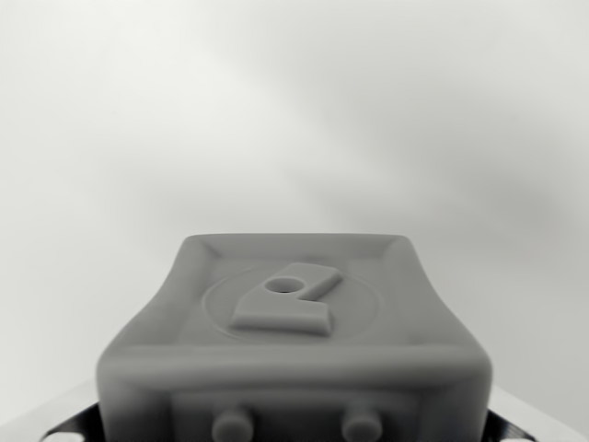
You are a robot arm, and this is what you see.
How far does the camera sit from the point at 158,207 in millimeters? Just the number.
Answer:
222
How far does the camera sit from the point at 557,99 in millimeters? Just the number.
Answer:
207
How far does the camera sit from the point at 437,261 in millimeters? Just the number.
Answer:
229
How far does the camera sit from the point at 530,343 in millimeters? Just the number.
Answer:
241
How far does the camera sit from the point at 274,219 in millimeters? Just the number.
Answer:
223
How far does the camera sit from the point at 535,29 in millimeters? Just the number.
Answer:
199
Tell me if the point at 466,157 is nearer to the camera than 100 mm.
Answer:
No
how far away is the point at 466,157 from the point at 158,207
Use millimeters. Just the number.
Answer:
145
